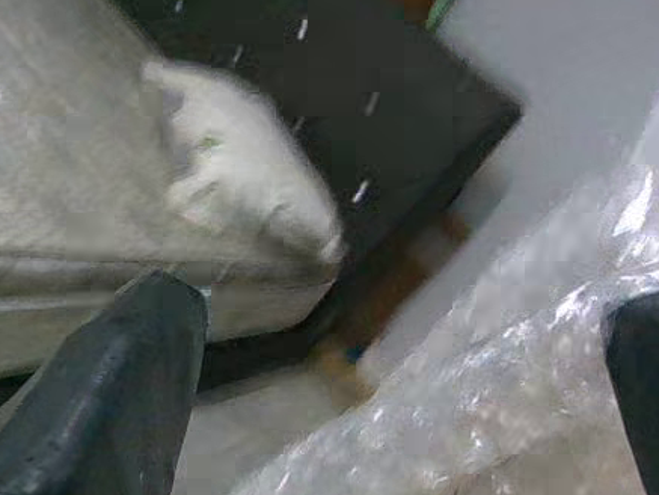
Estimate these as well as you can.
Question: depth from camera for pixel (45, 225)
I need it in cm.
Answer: I'd estimate 77.6 cm.

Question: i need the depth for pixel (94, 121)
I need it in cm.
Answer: Close to 103.0 cm.

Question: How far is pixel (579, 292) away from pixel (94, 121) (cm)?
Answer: Roughly 104.1 cm.

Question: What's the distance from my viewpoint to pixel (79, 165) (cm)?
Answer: Looks like 91.4 cm.

